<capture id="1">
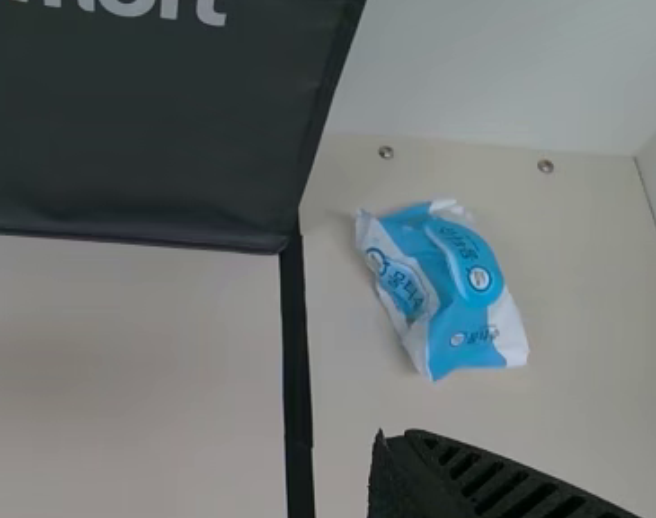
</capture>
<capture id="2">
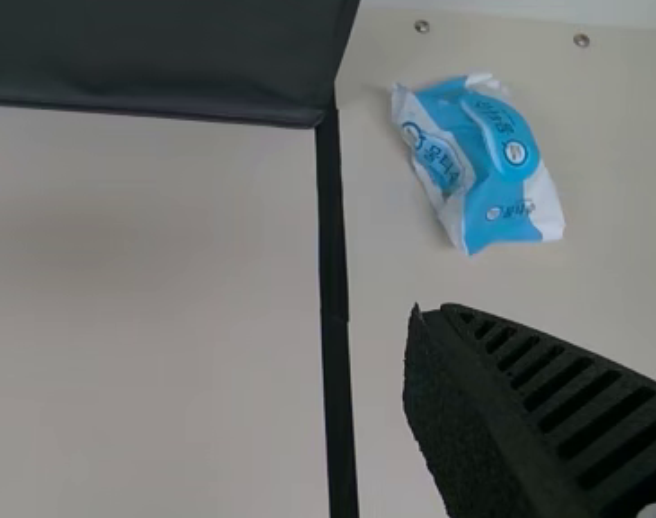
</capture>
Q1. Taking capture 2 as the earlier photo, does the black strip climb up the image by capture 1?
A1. no

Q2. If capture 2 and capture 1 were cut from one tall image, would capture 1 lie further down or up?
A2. up

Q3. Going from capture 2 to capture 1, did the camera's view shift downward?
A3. no

